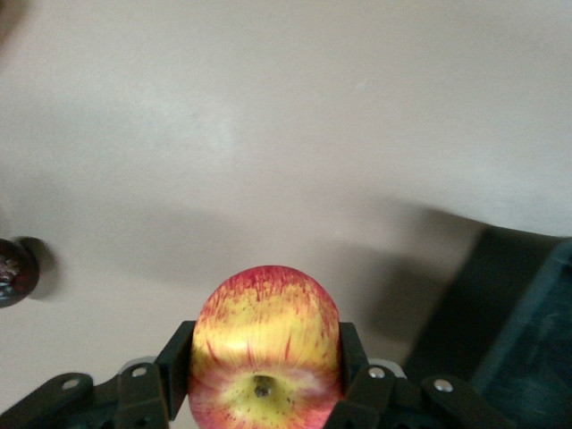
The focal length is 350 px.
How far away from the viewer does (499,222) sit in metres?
0.293

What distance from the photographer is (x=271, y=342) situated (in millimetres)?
126

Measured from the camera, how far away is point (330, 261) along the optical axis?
309mm

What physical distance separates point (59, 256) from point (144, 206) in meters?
0.100

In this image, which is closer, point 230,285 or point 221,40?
point 230,285

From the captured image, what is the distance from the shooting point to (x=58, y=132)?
0.308 meters

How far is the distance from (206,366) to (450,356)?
0.618ft

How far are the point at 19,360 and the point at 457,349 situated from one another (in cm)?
40.9

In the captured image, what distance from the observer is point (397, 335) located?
0.315 m

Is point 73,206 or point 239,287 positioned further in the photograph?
point 73,206

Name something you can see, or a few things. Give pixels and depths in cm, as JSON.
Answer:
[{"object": "dark fruit", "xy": [12, 270], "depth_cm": 29.0}]

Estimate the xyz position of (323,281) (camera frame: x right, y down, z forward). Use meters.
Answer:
(0.031, 0.057, 0.313)

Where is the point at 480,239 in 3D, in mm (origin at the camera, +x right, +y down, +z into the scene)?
(164, 18, 295)

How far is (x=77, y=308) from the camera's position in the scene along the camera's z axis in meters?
0.335

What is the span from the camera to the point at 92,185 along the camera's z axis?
1.029 ft

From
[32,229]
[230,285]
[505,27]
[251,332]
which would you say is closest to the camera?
[251,332]

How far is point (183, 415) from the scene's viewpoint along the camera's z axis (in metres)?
0.344

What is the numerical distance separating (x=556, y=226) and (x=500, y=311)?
0.134 meters
